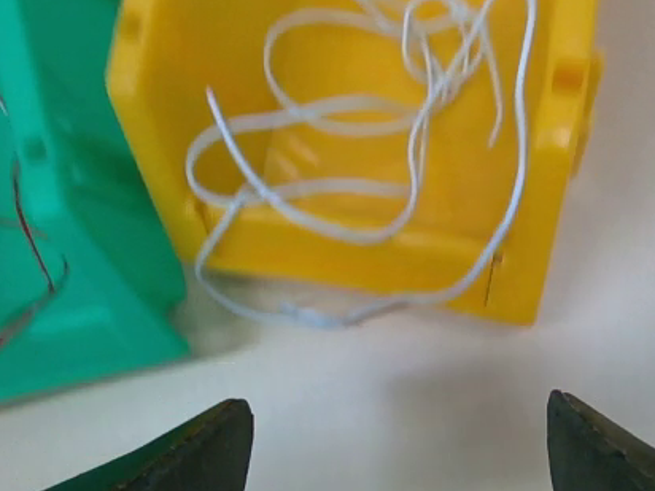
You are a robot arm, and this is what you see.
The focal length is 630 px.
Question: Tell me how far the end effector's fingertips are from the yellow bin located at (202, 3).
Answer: 12.6 cm

